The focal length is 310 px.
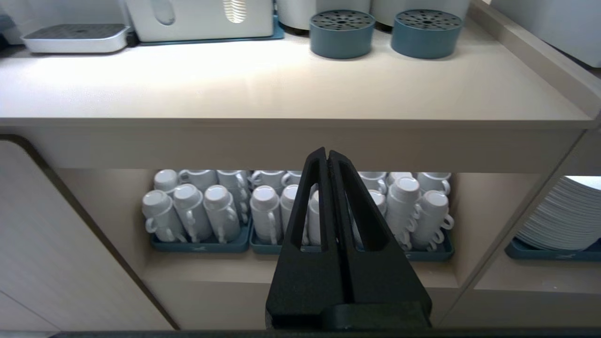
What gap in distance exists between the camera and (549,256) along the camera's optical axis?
798mm

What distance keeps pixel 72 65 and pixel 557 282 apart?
119.1cm

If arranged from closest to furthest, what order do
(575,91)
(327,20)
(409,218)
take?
(575,91) → (327,20) → (409,218)

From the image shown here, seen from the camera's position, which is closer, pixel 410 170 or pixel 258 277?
pixel 410 170

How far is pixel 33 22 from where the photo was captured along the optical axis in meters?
0.636

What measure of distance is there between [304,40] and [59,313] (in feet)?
3.534

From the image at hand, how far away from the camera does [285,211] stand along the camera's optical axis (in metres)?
0.772

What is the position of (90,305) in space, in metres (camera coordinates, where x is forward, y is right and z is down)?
(0.886, -0.614, 0.391)

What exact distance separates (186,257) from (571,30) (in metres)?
0.951

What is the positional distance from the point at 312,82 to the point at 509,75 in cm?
32.3

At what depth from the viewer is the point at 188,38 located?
2.082 feet

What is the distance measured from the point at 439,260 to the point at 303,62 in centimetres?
61.5

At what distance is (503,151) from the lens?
0.445 meters

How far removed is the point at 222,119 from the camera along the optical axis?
421 mm

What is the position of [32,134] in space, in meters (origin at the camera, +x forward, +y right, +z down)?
(0.465, -0.411, -0.056)

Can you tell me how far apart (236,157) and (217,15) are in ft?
1.080

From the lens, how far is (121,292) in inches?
31.96

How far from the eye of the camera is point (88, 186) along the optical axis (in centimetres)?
60.0

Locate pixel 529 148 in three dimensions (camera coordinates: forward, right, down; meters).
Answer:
(0.440, 0.330, -0.034)

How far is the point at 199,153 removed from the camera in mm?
467

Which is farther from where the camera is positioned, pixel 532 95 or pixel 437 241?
pixel 437 241

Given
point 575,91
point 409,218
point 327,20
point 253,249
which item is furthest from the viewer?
point 253,249

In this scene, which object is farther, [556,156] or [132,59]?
[132,59]
